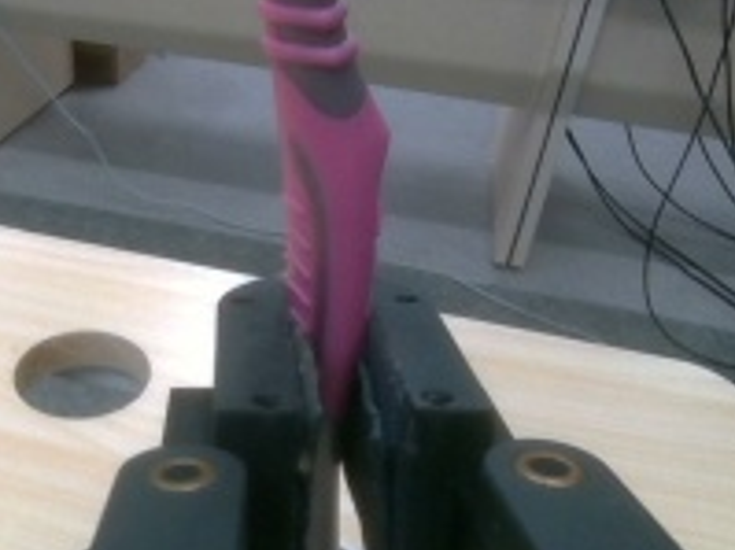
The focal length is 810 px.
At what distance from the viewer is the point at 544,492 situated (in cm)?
6.9

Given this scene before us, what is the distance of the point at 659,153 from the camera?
6.795ft

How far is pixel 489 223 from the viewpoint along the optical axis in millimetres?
1767

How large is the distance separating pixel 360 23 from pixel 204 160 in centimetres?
56.6

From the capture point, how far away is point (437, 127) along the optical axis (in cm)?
216.2

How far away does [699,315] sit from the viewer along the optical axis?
1.57m

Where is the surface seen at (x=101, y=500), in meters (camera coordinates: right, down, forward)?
(-0.082, 0.070, 0.239)

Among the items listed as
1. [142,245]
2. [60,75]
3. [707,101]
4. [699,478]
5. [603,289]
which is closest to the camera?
[699,478]

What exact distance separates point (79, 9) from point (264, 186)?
530 millimetres

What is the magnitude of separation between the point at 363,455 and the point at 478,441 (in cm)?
1.2

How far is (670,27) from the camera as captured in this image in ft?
4.38

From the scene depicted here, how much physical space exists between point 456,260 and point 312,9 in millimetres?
1568

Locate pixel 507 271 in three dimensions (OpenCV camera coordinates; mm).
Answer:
(264, -6, 1618)

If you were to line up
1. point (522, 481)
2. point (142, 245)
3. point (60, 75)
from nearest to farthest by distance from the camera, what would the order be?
point (522, 481), point (142, 245), point (60, 75)

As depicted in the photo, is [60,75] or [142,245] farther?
[60,75]

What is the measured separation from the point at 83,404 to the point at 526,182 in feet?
4.41

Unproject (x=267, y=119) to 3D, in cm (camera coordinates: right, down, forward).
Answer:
(-25.8, -39.4, 203.9)

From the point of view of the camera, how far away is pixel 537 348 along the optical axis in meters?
0.34

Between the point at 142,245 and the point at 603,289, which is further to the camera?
the point at 603,289

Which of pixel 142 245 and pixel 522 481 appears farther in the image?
pixel 142 245

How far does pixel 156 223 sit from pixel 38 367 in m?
1.31

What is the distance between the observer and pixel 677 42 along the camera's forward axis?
134.6 cm

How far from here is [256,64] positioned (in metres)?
1.45
